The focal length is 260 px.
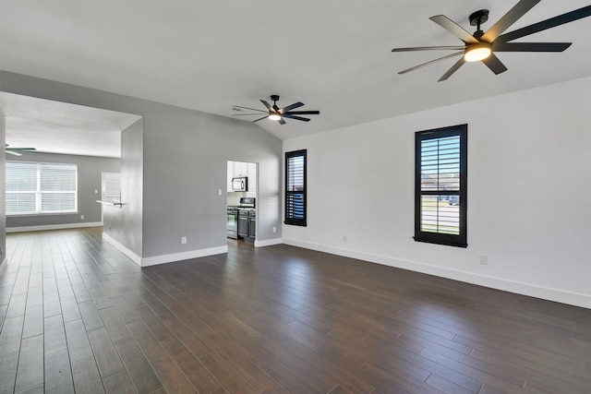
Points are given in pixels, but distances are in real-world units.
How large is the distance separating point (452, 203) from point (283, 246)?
368 cm

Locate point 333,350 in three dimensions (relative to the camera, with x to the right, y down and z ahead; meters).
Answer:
(0.32, 1.29, 2.22)

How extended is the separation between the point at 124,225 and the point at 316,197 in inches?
162

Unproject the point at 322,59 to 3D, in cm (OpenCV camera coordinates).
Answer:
(33, -166, 318)

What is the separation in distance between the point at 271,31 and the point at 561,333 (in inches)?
160

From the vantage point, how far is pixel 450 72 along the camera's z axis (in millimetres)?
2541

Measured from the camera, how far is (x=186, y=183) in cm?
505

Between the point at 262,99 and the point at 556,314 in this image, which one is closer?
the point at 556,314

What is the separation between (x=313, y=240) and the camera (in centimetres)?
606

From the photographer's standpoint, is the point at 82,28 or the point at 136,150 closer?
the point at 82,28

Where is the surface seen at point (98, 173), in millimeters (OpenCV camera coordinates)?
(-7183, -875, 9625)

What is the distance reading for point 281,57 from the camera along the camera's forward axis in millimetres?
3143

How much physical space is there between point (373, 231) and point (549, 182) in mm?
2539

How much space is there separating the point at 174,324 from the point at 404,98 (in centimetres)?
428

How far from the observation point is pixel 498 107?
3.65 metres

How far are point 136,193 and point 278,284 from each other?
10.5 feet

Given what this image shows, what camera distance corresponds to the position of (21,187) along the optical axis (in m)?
8.37

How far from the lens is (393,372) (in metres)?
1.96

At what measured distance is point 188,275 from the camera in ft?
13.6

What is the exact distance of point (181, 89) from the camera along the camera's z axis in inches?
161

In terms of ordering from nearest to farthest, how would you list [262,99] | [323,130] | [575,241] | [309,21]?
[309,21]
[575,241]
[262,99]
[323,130]

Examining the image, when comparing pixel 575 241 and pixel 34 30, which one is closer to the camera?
pixel 34 30

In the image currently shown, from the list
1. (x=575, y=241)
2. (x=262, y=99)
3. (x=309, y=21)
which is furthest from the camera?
(x=262, y=99)
